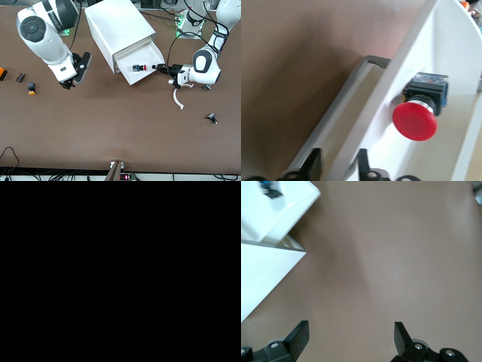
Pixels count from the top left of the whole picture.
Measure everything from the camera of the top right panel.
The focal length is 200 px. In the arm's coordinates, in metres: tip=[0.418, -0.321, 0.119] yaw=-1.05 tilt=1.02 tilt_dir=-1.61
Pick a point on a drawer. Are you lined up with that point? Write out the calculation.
Drawer: at (453, 60)
Where the gripper would land if it went straight down: (251, 105)
Error right in the picture ≈ 0.196 m
Error up in the picture ≈ 0.022 m
Picture right, in the arm's axes = (cos(yaw), sin(yaw)) = (cos(-1.05), sin(-1.05)) = (0.498, -0.867)
Picture up, in the arm's axes = (-sin(yaw), cos(yaw)) = (0.867, 0.498)
Move = error right × picture right + error up × picture up = 0.196 × (0.498, -0.867) + 0.022 × (0.867, 0.498) = (0.117, -0.159) m
New position = tip + move = (0.418, -0.321) + (0.117, -0.159) = (0.535, -0.480) m
Distance to move = √(0.117² + (-0.159)²) = 0.197 m
Lined up (within 0.02 m)? 0.197 ≥ 0.02, so no
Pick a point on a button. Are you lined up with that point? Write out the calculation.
Button: at (415, 120)
Where the gripper would land if it went straight down: (251, 105)
Error right in the picture ≈ 0.055 m
Error up in the picture ≈ 0.021 m (measured in the arm's xy plane; from this camera angle, the point appears below the landing spot)
Picture right, in the arm's axes = (cos(yaw), sin(yaw)) = (cos(-1.05), sin(-1.05)) = (0.498, -0.867)
Picture up, in the arm's axes = (-sin(yaw), cos(yaw)) = (0.867, 0.498)
Move = error right × picture right + error up × picture up = 0.055 × (0.498, -0.867) + 0.021 × (0.867, 0.498) = (0.046, -0.037) m
New position = tip + move = (0.418, -0.321) + (0.046, -0.037) = (0.464, -0.358) m
Distance to move = √(0.046² + (-0.037)²) = 0.059 m
Lined up (within 0.02 m)? 0.059 ≥ 0.02, so no
